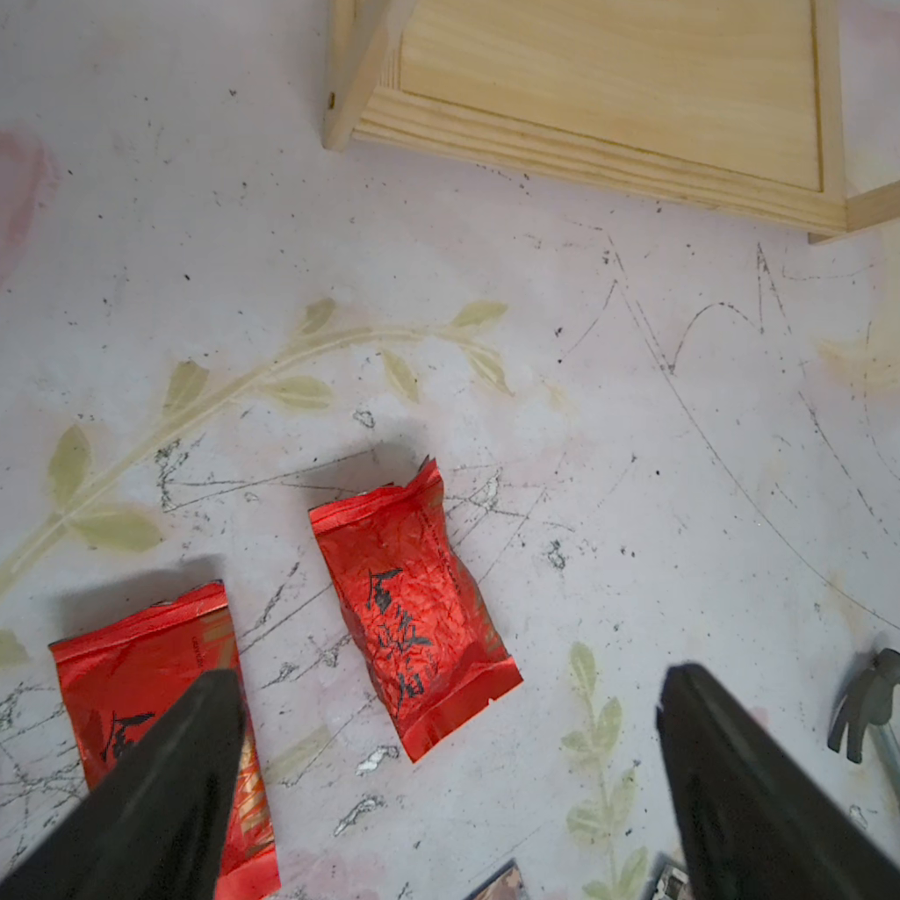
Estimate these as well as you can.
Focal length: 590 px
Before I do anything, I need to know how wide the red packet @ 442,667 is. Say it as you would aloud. forty-nine millimetres
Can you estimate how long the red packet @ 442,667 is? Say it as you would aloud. ninety-three millimetres
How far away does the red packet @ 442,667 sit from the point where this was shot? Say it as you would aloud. two hundred twenty-seven millimetres
